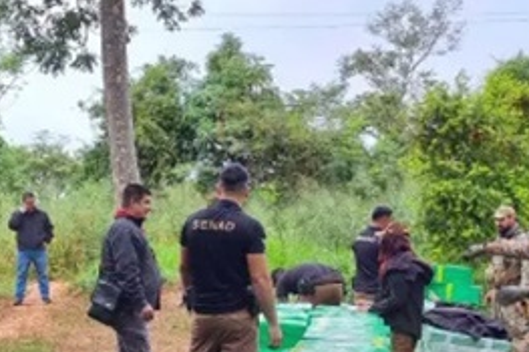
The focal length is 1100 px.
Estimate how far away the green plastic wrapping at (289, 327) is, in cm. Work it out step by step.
Edge pixels: (259, 324), (309, 324)
True size ≈ 32.6 cm
Size in pixels = 309 − 259 = 50 px
Distance from the camera = focal length × true size / size in pixels = 1100 × 32.6 / 50 = 717.2 cm
